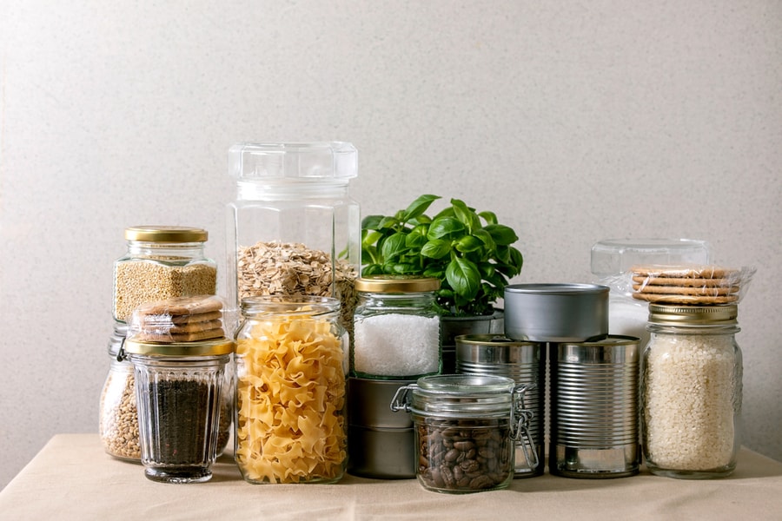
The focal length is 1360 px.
will need to grip the jar of black peppercorn @ (180, 405), how wide is it
A. 2.7 in
B. 1.8 in
C. 1.2 in
D. 0.8 in
A
will need to grip the dried egg noodle pasta @ (291, 401), how wide is it
A. 1.8 in
B. 3.4 in
B
will need to grip the glass jar @ (294, 222), how wide is it
A. 16.6 in
B. 31.6 in
C. 4.6 in
D. 8.7 in
C
The dried egg noodle pasta @ (291, 401) and the jar of black peppercorn @ (180, 405): which is the larger item?
A. the dried egg noodle pasta
B. the jar of black peppercorn
A
At what distance from the camera does the dried egg noodle pasta @ (291, 401) appear?
A. 43.4 in
B. 90.9 in
A
